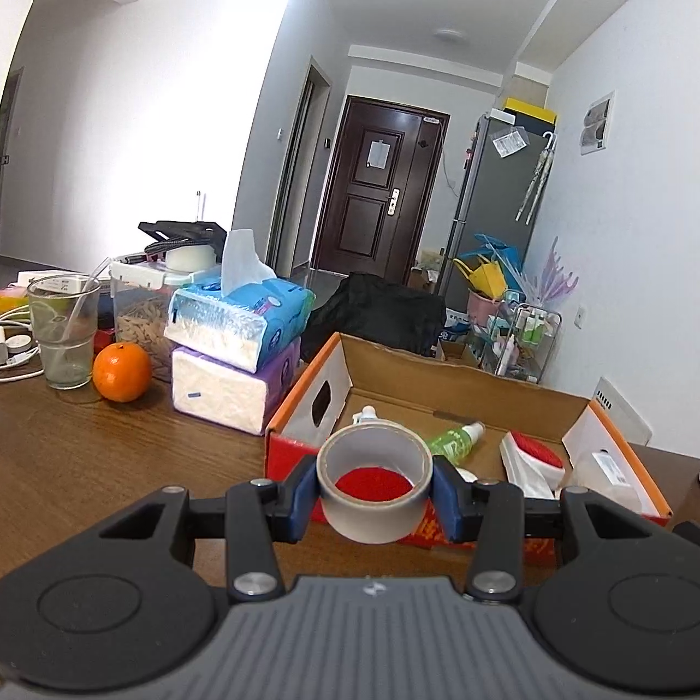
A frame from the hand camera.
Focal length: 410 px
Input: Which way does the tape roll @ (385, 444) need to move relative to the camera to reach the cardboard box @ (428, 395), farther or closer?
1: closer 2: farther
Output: 2: farther
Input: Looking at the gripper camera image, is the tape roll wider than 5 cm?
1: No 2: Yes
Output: 1: No
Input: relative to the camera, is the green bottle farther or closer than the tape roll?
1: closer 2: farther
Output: 2: farther
